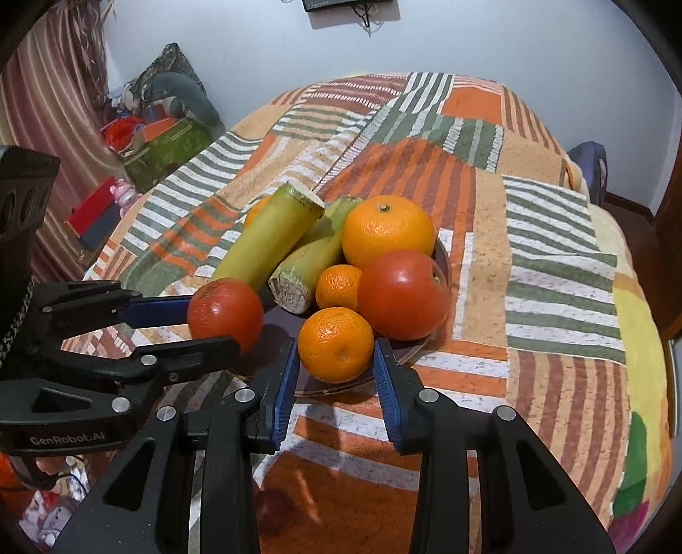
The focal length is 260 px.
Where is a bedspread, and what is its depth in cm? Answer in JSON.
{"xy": [548, 330], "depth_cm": 14.2}
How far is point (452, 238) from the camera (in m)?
0.201
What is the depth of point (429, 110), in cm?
36.9
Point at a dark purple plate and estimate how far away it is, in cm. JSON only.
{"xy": [280, 324], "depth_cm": 18.9}
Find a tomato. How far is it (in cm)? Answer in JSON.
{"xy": [403, 291], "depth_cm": 12.3}
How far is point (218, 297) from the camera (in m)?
0.130
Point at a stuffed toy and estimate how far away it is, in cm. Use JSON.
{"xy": [124, 193], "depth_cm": 69.1}
